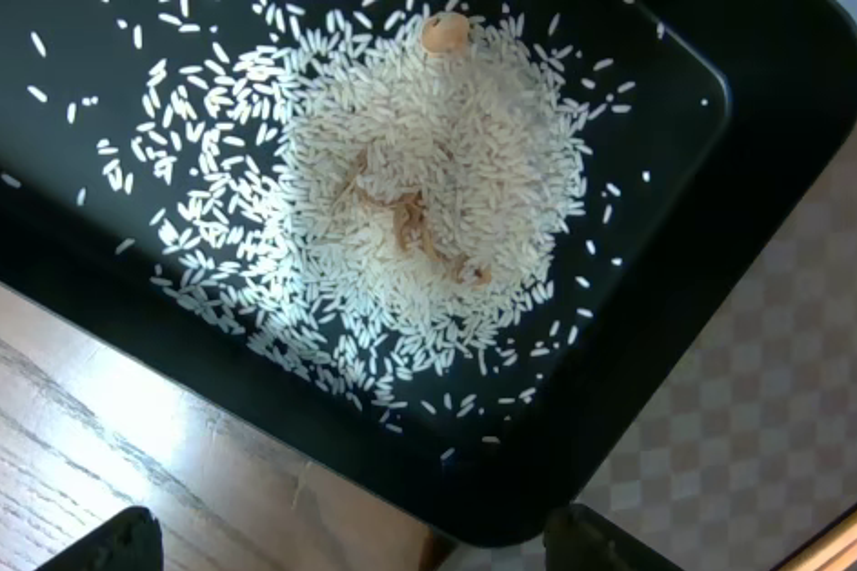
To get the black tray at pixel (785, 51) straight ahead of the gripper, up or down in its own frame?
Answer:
up
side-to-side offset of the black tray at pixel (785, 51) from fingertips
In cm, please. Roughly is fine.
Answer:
13cm right
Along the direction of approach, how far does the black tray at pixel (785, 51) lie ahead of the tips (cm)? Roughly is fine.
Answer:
13cm
